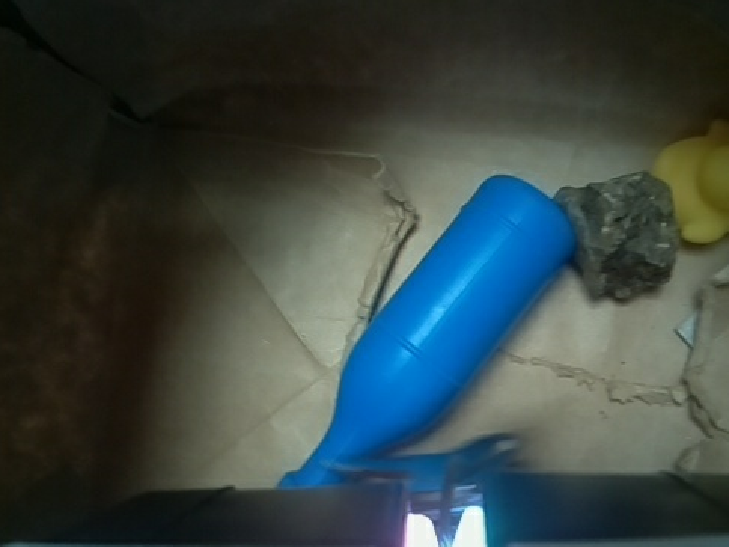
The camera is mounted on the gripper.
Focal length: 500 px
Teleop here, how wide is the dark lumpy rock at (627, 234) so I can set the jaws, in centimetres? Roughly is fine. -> Looks like 3 centimetres.
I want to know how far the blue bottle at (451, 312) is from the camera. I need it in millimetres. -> I'd say 131 millimetres.
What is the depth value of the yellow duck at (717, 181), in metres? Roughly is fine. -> It's about 0.13 metres away.
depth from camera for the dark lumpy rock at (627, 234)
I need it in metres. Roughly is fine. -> Approximately 0.13 metres.
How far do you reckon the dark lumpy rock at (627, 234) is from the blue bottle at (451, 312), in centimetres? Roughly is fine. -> ~5 centimetres
